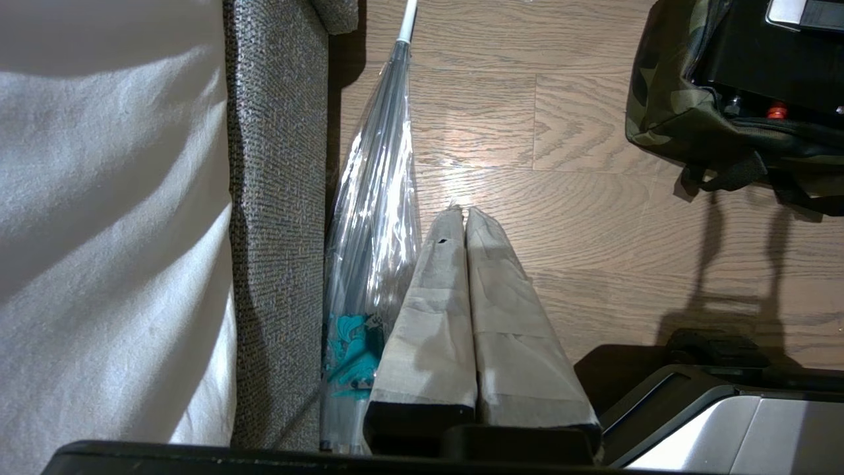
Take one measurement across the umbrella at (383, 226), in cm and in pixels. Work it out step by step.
Real span ≈ 11.0 cm
Endpoints: (332, 221), (417, 230)
Apparent span = √((417 − 332)² + (230 − 221)²) = 85 px
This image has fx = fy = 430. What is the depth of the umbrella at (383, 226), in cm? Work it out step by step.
Depth = focal length × real span ÷ apparent span = 430 × 11.0 ÷ 85 = 55.6 cm
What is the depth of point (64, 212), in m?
0.142
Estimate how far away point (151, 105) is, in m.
0.185
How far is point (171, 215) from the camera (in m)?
0.202
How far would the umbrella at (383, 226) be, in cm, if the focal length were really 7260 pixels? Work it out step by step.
Depth = focal length × real span ÷ apparent span = 7260 × 11.0 ÷ 85 = 939.5 cm
